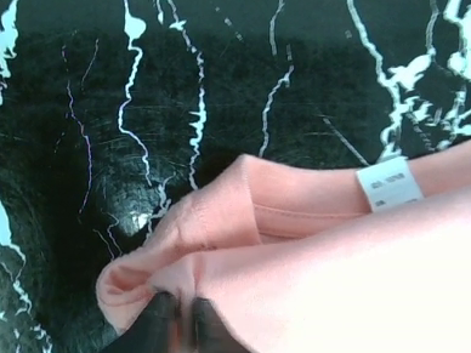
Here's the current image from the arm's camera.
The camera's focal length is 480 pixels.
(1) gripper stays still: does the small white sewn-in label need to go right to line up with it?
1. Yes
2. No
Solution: 2
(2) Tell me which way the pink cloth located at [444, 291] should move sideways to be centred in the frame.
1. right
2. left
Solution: 2
